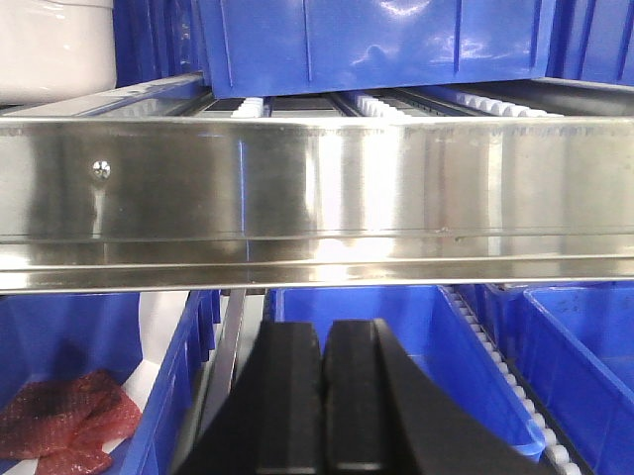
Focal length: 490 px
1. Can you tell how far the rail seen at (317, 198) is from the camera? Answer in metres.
0.262 metres.
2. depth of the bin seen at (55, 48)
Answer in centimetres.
The camera is 49.4 centimetres from the bin seen at (55, 48).
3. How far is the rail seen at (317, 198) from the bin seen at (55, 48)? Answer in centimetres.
Close to 38.3 centimetres.
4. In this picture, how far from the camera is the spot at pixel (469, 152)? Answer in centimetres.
The depth is 26.2 centimetres.
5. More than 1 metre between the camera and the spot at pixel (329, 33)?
No.
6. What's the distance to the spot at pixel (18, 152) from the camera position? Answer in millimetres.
I'd estimate 243 millimetres.
